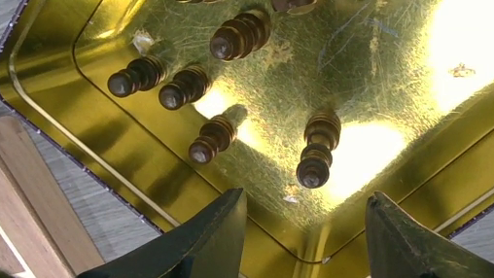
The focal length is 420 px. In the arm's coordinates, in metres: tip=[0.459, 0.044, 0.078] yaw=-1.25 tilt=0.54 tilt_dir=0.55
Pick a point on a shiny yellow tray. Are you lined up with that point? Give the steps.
Shiny yellow tray: at (454, 49)
Where the gripper would land: (307, 184)
Error right in the image ≈ 0.057 m
Error up in the image ≈ 0.045 m
Image right, in the arm's axes = (cos(yaw), sin(yaw)) = (cos(-1.25), sin(-1.25)) = (0.315, -0.949)
Image up, in the arm's axes = (-sin(yaw), cos(yaw)) = (0.949, 0.315)
Move = error right × image right + error up × image up = 0.057 × (0.315, -0.949) + 0.045 × (0.949, 0.315) = (0.061, -0.040) m
New position = tip + move = (0.459, 0.044) + (0.061, -0.040) = (0.520, 0.004) m
Length of the move = √(0.061² + (-0.040)²) = 0.073 m
Lined up (within 0.02 m)? 0.073 ≥ 0.02, so no
